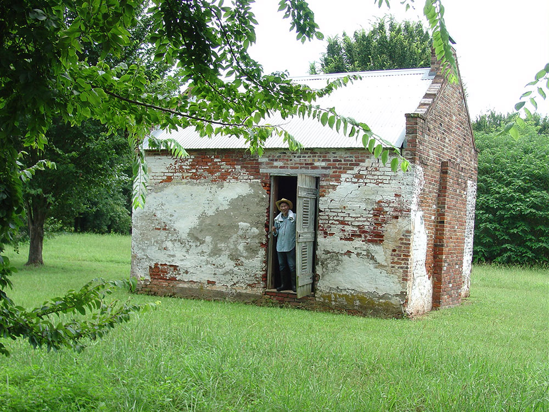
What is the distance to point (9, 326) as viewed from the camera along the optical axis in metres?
2.72

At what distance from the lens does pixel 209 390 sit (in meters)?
4.80

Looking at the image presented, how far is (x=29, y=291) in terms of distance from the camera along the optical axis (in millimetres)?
11242

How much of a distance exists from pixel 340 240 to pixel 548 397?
19.0 ft

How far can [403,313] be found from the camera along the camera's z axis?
9.88 m

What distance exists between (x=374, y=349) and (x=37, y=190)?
1163 cm

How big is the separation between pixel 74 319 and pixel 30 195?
46.5 ft

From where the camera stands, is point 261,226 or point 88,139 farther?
point 88,139

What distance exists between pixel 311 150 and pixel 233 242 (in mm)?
2572

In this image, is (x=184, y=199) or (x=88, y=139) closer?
(x=184, y=199)

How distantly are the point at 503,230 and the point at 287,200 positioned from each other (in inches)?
667

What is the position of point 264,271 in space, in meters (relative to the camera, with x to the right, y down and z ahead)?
(-0.20, 1.37, 11.03)

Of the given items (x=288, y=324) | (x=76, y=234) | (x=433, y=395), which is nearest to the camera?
(x=433, y=395)

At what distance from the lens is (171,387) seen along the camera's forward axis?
185 inches

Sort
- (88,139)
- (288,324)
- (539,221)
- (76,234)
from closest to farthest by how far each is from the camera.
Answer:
(288,324)
(88,139)
(539,221)
(76,234)

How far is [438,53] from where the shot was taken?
232 cm

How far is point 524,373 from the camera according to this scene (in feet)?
18.0

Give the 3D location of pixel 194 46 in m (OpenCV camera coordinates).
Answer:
(-0.44, -0.86, 2.87)

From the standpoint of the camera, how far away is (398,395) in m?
4.76

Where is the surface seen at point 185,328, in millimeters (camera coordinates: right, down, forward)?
(-1190, 1647, 7113)

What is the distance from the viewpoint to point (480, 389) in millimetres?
4805

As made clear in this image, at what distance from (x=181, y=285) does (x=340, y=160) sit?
4.47 m
